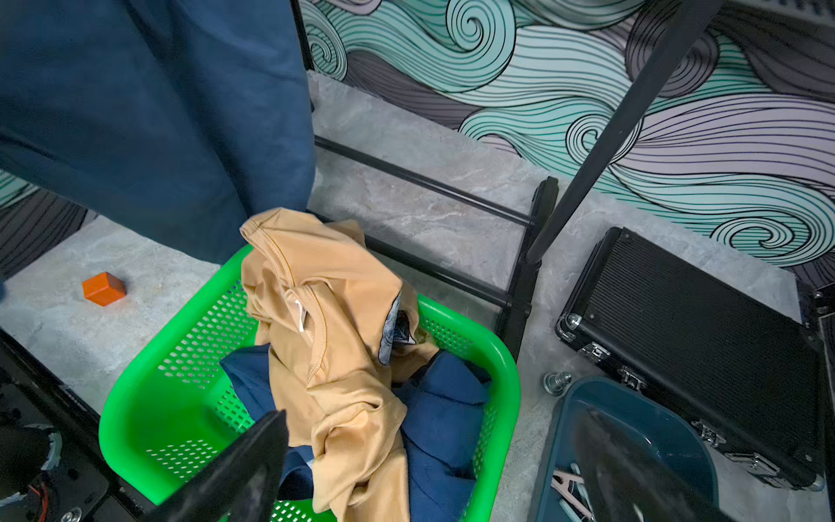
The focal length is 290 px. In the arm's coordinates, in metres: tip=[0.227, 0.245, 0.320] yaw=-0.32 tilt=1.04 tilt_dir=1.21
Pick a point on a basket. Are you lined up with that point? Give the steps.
Basket: pixel (136, 406)
Spot straight below the gripper: (411, 447)
Gap right in the image ≈ -0.276 m
Gap up in the image ≈ 0.032 m
Image right, in the arm's axes = (cos(yaw), sin(yaw)) = (cos(-0.32), sin(-0.32)) = (0.949, -0.315)
Image up, in the arm's axes = (-sin(yaw), cos(yaw)) = (0.315, 0.949)
Move = gap right · image right + gap up · image up = -0.276 · (0.949, -0.315) + 0.032 · (0.315, 0.949) = (-0.252, 0.117) m
Target = tip + move = (0.227, 0.245) + (-0.252, 0.117) = (-0.025, 0.362) m
Length of the move = √((-0.252)² + 0.117²) = 0.278 m
Lined up (within 0.02 m)? 0.278 ≥ 0.02, so no
